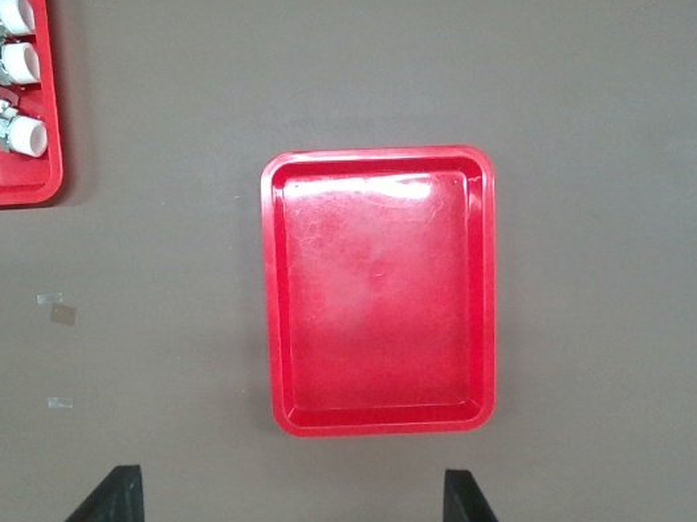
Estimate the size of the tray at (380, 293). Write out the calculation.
Actual size ≈ 33.1 cm
Edges: (376, 150), (387, 433)
Apparent size = sqrt((387 - 376)^2 + (433 - 150)^2) = 283 px
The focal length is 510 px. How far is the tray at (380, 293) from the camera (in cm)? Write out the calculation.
Depth = focal length * actual size / apparent size = 510 * 33.1 / 283 = 59.7 cm
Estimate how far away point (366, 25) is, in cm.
58.5
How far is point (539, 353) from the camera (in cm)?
62.9
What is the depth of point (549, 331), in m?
0.626
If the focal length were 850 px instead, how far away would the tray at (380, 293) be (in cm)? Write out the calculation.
Depth = focal length * actual size / apparent size = 850 * 33.1 / 283 = 99.4 cm
